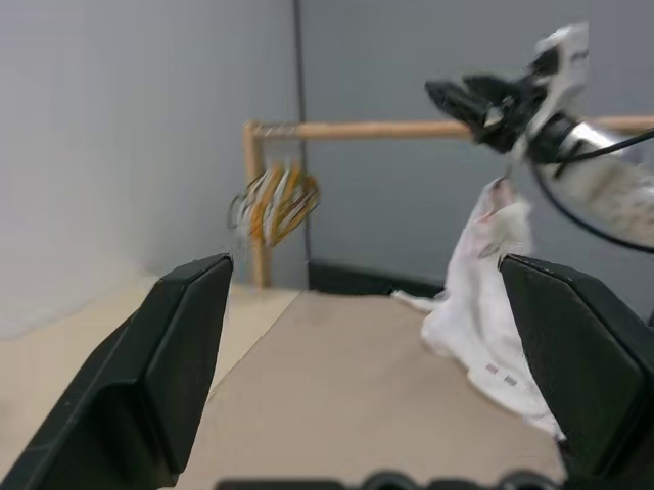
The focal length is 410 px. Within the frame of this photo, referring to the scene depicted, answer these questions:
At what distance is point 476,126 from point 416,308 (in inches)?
15.73

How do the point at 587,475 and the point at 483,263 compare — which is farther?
the point at 483,263

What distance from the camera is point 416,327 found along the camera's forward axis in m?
0.654

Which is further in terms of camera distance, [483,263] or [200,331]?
[483,263]

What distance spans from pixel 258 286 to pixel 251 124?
323mm

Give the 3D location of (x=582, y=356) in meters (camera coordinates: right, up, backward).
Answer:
(0.047, -0.020, -0.072)

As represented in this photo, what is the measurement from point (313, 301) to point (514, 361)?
378mm

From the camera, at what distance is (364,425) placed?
1.424 feet

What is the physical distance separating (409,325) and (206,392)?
606mm

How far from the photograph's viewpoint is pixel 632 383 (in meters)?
0.060

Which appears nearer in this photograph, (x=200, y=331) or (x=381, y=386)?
(x=200, y=331)

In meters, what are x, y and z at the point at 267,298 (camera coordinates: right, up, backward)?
(-0.113, -0.100, -0.786)

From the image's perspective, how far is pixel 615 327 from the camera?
6.6 centimetres

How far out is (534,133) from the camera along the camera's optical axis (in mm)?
352

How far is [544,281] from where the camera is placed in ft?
0.282

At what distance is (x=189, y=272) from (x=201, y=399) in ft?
0.087

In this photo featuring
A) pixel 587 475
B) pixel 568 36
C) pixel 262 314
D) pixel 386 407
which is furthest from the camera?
pixel 262 314

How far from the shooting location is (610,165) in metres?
0.321

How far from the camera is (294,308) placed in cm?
74.1

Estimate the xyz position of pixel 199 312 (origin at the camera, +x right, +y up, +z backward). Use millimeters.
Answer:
(-25, -13, -80)

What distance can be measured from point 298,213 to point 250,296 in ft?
0.631

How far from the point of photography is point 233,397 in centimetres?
48.7

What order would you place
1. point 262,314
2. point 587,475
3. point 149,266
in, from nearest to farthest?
point 587,475
point 262,314
point 149,266
